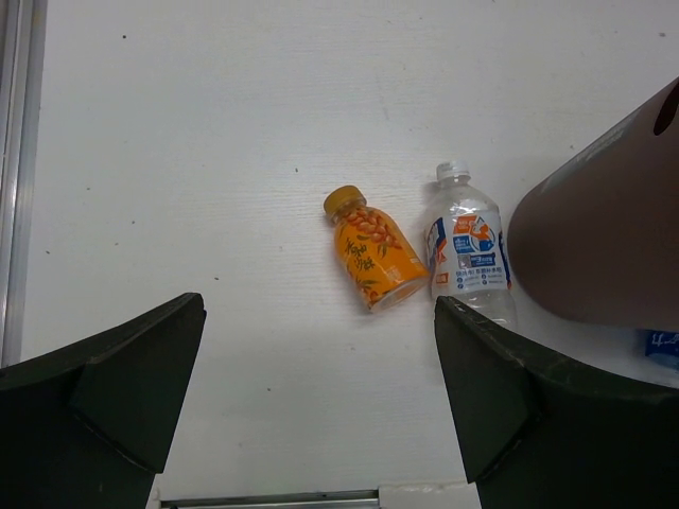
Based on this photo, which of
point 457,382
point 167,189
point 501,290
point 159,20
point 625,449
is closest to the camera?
point 625,449

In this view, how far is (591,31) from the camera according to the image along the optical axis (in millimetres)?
477

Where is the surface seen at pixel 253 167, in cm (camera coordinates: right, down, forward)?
(-8.2, -9.6, 43.5)

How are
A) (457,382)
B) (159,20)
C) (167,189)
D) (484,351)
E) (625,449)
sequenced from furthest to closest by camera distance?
(159,20) > (167,189) > (457,382) > (484,351) > (625,449)

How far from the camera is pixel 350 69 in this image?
1.499 ft

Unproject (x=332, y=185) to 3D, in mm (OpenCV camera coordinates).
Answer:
(1, -77, 436)

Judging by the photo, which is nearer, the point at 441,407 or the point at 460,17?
the point at 441,407

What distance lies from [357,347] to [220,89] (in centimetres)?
30.9

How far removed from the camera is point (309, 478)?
393 mm

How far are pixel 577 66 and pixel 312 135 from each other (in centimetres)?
31.5

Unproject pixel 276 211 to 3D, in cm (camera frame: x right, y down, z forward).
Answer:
(-5.7, -4.8, 42.9)

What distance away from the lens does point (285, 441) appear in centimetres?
39.7

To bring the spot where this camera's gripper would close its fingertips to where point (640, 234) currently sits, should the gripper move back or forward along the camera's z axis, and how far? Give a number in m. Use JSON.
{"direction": "forward", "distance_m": 0.092}

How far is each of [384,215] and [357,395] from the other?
17.6 centimetres

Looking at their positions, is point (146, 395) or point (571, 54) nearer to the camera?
point (146, 395)

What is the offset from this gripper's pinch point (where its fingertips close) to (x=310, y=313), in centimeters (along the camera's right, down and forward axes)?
(-1.6, 3.8, 26.6)

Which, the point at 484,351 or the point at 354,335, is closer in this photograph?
the point at 484,351

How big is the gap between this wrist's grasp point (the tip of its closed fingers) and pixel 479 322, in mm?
58

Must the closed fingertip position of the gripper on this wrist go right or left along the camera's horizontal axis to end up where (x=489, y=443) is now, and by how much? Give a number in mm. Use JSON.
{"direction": "right", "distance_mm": 43}

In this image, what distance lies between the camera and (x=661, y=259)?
23.4 cm

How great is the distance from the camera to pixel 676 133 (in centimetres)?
21.1

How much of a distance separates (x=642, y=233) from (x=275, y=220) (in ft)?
1.00

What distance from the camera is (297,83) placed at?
0.45 m

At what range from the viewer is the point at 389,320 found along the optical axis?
1.371ft

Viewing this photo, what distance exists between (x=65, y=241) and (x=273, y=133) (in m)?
0.24

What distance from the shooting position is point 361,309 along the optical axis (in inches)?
16.46

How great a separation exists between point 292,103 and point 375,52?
0.11 m
